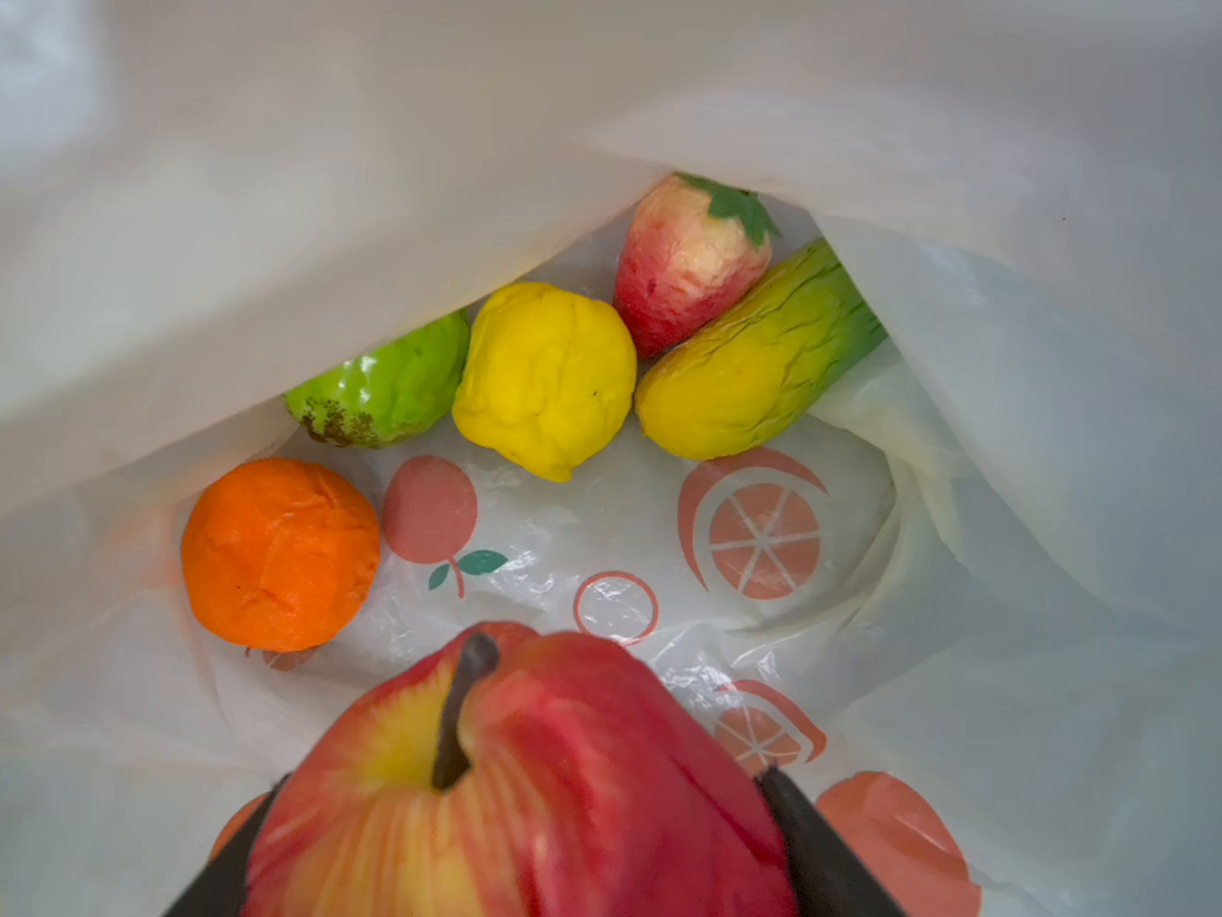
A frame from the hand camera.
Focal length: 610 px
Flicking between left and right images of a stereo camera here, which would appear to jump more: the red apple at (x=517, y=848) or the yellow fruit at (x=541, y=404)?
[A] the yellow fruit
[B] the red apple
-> B
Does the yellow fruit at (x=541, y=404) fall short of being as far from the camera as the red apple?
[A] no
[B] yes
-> A
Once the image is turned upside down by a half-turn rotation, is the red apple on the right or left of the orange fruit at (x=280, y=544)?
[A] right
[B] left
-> B
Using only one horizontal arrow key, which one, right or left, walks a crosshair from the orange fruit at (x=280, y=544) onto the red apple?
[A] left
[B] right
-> B
